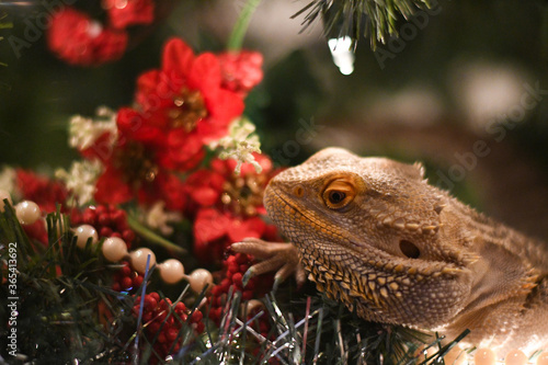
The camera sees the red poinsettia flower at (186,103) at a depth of 0.224 meters.
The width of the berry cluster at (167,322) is 0.022 meters.
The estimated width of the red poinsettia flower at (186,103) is 0.044 meters.
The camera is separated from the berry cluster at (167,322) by 0.198 meters.
